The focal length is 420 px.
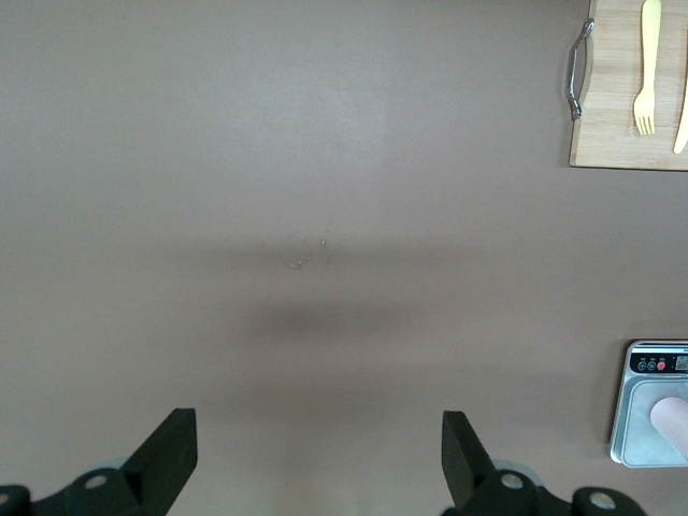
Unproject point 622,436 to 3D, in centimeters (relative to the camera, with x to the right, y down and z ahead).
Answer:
(41.3, 26.1, 61.8)

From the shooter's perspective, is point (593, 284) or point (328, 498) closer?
point (593, 284)

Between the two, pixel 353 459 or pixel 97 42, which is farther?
pixel 353 459

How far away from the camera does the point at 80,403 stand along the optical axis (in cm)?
59.6

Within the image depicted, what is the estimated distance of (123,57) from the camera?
0.500m

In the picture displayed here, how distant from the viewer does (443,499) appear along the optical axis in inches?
25.96

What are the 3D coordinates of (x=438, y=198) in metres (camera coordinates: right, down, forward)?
(0.121, -0.086, 0.555)

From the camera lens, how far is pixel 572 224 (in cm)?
57.1

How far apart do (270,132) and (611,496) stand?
1.673 feet

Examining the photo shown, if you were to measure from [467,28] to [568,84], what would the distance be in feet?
0.490

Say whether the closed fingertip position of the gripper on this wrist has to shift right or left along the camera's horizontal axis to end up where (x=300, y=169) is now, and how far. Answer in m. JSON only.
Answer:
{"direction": "left", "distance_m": 0.050}

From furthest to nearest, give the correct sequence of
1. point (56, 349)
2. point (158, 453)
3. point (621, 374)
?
point (621, 374) > point (56, 349) > point (158, 453)

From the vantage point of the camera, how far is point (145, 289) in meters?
0.564

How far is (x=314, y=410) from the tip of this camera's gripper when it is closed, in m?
0.478

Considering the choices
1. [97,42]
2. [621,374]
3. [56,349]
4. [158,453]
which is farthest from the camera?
[621,374]

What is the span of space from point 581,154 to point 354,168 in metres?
0.299

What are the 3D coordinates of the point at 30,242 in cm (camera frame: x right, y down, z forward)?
(-41.7, -2.7, 54.3)

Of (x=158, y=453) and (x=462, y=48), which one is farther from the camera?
(x=462, y=48)

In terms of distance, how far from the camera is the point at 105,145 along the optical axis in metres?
0.521

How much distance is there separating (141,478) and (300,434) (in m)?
0.547

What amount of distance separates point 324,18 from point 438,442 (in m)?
0.610

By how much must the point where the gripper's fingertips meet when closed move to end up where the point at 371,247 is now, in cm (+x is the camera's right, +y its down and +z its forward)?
(4.3, -8.3, 40.2)

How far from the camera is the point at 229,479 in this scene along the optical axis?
635 millimetres

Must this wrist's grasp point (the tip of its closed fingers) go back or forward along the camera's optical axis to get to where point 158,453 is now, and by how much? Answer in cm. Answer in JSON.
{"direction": "back", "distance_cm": 4.4}

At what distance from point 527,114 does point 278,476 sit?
630 millimetres

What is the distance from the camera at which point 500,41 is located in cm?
51.5

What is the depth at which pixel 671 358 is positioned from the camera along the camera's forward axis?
0.603 metres
